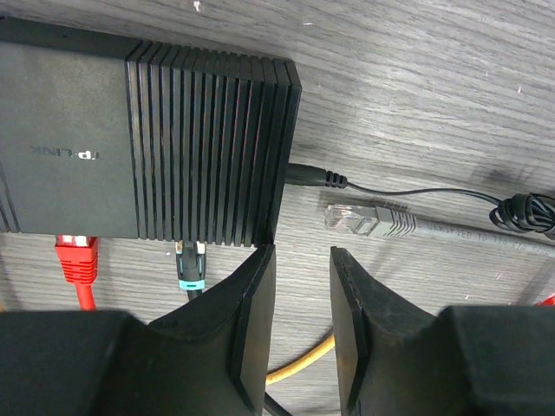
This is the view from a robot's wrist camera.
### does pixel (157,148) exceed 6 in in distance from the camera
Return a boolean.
False

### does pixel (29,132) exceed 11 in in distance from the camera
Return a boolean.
False

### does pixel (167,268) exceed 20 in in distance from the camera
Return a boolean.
False

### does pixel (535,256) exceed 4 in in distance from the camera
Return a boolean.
True

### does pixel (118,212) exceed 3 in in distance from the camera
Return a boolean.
True

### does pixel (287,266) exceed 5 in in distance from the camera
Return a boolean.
True

